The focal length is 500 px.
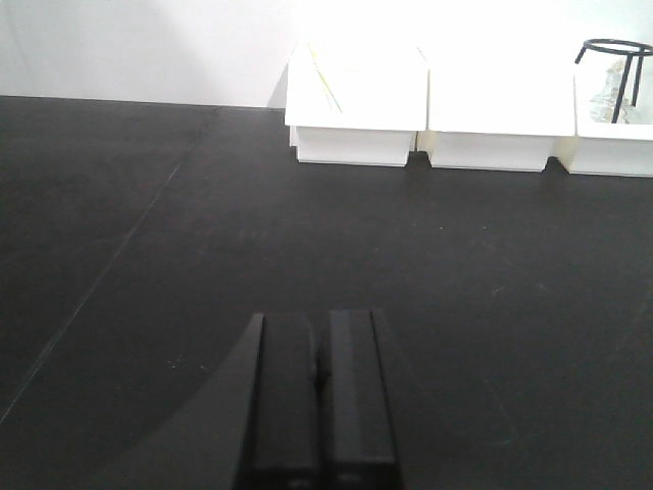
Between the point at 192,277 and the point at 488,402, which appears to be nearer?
the point at 488,402

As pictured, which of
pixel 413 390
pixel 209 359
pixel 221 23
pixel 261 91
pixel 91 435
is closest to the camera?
pixel 413 390

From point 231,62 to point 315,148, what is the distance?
0.856ft

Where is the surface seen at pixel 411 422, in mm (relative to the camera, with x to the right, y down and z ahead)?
(14, 30, 78)

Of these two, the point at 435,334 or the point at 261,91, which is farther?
the point at 261,91

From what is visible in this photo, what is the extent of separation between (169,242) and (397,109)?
289 millimetres

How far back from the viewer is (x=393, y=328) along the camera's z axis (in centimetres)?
35.5

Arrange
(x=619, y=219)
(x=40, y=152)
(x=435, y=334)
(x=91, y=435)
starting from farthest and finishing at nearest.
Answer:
(x=40, y=152) > (x=619, y=219) > (x=435, y=334) > (x=91, y=435)

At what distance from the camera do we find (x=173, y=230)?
46.2 centimetres

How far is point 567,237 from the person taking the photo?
0.471 m

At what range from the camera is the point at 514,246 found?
1.489 ft

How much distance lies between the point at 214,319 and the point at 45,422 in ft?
0.386

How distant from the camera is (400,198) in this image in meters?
0.526

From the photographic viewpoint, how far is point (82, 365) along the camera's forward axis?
0.318 meters

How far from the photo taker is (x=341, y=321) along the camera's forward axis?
10.6cm

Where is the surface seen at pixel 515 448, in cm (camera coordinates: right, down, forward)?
(10.7, 12.2, 27.7)

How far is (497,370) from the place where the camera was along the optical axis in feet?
1.069

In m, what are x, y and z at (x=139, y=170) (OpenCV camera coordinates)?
(-0.201, -0.059, 0.572)

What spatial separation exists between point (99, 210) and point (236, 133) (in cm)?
24.1

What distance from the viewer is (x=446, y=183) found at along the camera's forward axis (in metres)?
0.561

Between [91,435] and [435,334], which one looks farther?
[435,334]

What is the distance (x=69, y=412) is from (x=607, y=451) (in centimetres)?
29.9

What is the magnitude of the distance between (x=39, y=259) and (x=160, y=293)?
0.386ft
